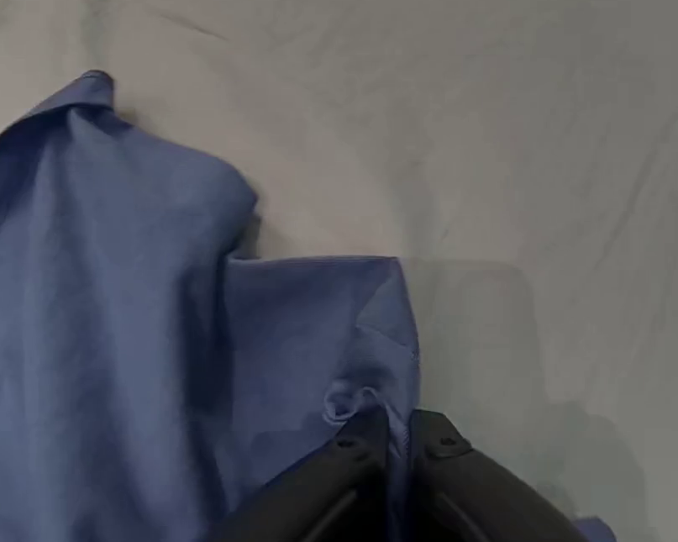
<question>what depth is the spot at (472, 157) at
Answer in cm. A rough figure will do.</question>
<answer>16 centimetres</answer>
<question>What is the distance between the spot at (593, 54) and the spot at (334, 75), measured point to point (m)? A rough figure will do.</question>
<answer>0.12 metres</answer>
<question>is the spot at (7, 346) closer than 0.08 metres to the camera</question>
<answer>no</answer>
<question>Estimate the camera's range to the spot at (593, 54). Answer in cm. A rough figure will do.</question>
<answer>17 centimetres</answer>
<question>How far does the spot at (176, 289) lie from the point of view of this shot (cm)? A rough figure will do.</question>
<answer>13 centimetres</answer>
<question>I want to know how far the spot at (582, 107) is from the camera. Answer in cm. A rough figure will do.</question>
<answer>16 centimetres</answer>
